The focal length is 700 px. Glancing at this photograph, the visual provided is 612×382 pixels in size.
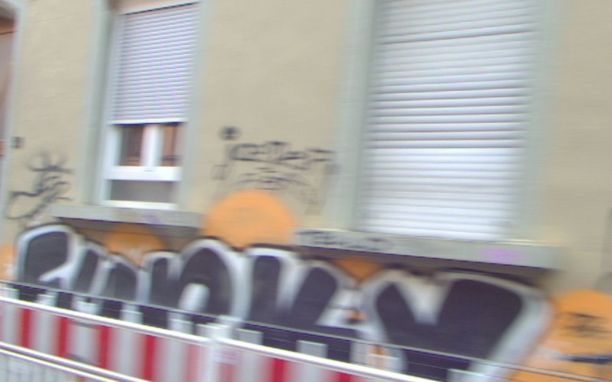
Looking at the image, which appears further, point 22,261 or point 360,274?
point 22,261

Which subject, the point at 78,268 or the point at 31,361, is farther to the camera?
the point at 78,268

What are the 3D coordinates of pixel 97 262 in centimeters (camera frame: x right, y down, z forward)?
(-193, 65, 655)

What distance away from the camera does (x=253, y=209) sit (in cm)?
564

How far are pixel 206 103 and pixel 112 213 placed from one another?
50.6 inches

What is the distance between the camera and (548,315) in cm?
423

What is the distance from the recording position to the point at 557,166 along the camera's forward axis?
434 cm

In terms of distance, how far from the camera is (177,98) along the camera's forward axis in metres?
6.52

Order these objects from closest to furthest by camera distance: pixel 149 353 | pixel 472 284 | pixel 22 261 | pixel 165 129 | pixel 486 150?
pixel 149 353 < pixel 472 284 < pixel 486 150 < pixel 165 129 < pixel 22 261

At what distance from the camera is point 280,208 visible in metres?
5.50

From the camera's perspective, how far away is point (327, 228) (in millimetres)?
5209

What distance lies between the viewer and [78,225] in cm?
673

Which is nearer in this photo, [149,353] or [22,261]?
[149,353]

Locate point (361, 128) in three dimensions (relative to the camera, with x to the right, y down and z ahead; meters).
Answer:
(0.41, -0.43, 5.28)

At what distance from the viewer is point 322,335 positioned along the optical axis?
4872mm

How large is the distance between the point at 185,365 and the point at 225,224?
2.21 meters

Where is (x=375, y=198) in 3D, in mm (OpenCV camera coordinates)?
(518, 62, 5243)

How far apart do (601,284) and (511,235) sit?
66 centimetres

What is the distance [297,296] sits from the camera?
5.19 meters

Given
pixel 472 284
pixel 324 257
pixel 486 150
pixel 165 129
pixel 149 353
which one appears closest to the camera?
pixel 149 353

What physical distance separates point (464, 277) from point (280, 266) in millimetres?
1478

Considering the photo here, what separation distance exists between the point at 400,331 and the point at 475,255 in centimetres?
76

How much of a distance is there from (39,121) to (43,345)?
351cm
